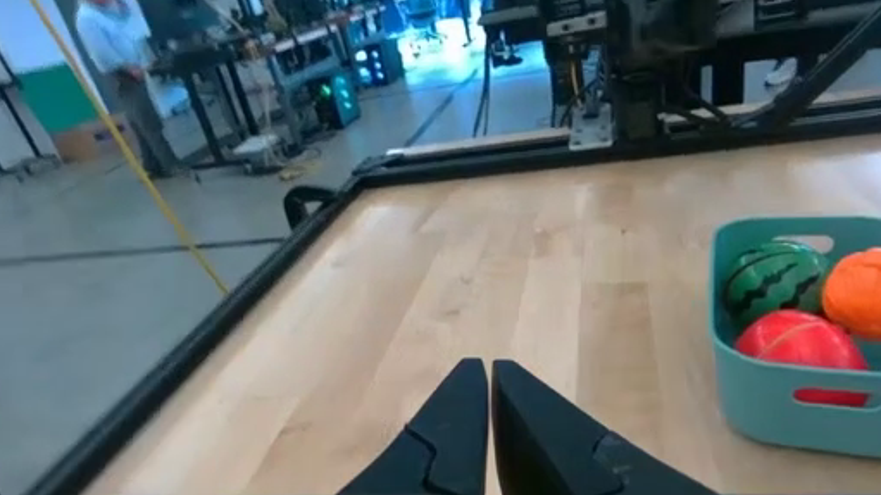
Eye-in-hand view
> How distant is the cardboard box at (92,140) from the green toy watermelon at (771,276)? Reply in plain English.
Roughly 6.375m in a straight line.
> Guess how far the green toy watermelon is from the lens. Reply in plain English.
0.312m, roughly.
